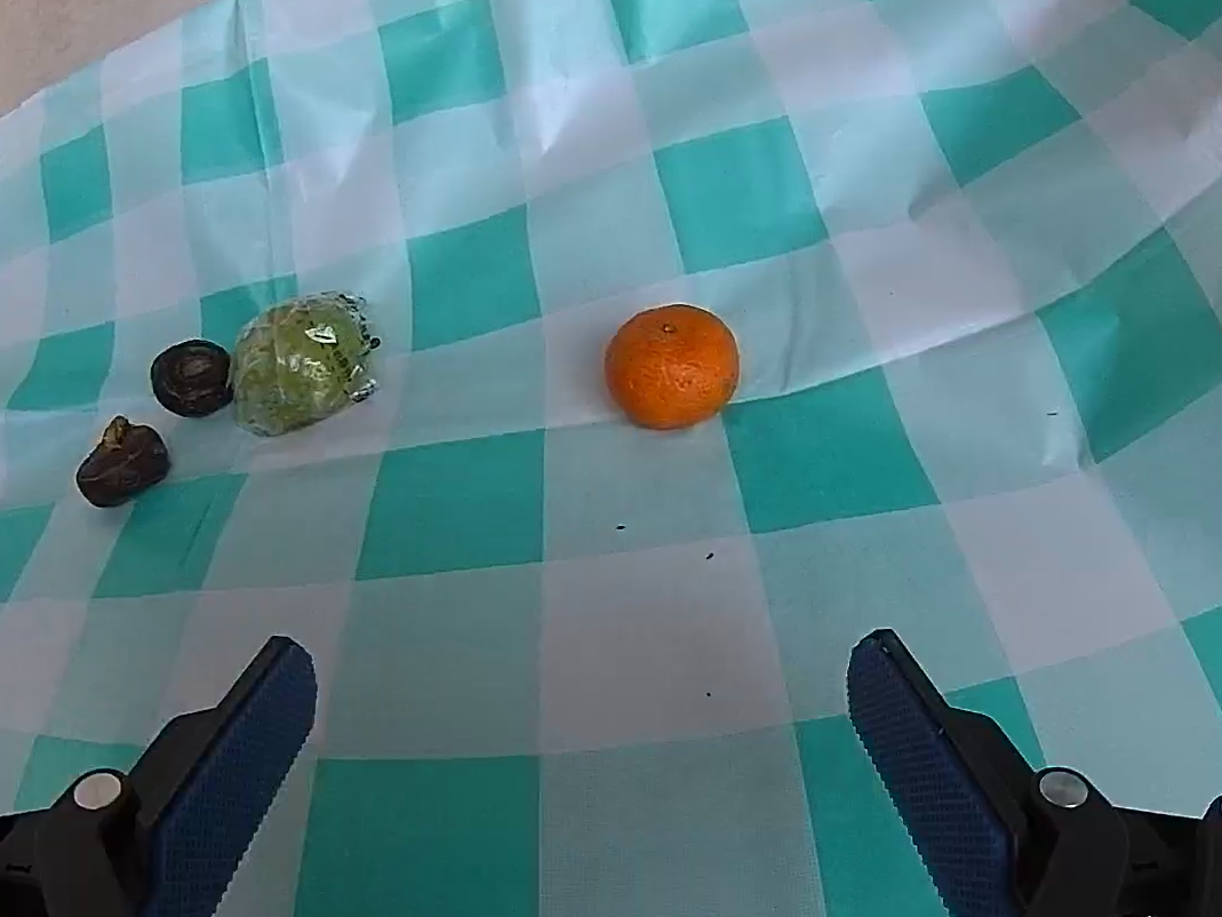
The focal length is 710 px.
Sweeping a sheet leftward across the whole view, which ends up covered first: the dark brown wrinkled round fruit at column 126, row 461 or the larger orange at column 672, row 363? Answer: the larger orange
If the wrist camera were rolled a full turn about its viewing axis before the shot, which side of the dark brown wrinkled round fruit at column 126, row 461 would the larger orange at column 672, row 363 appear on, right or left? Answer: right
